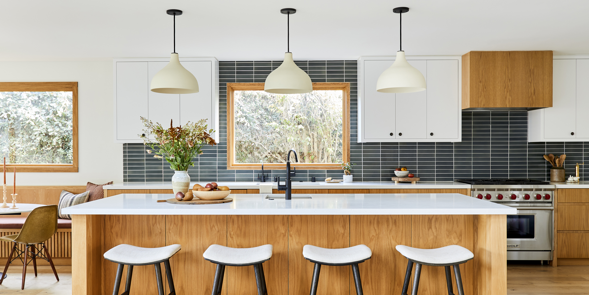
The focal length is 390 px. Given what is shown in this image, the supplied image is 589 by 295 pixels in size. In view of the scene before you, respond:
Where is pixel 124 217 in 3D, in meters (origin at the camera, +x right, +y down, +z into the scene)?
(-1.23, 0.50, 2.81)

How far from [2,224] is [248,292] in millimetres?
2882

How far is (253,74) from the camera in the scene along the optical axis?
470 cm

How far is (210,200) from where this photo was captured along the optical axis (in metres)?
2.77

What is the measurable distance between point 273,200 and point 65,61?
3516 millimetres

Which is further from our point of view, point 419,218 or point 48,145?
point 48,145

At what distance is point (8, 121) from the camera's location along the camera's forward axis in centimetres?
475

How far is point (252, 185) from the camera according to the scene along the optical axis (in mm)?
4121

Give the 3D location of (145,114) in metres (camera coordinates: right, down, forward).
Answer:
(-1.69, -0.37, 4.43)

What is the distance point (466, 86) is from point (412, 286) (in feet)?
8.10

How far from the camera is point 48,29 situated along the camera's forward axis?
3459mm

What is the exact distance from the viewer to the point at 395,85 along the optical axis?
2.62 m

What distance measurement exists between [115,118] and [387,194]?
3118 millimetres

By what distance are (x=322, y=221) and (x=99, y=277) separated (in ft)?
5.40

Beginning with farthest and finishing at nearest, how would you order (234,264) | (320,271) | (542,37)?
(542,37), (320,271), (234,264)

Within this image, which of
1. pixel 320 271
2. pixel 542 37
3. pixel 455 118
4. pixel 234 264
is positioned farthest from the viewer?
pixel 455 118

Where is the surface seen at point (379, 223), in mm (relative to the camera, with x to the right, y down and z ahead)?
(605, 540, 2785)

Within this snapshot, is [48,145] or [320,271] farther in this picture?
[48,145]

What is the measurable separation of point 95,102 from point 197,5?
2.54 m

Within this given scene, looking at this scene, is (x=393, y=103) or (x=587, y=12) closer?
(x=587, y=12)

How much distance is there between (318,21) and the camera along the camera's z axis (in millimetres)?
3270

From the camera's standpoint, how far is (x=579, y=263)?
420 centimetres

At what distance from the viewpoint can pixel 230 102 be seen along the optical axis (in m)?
4.74
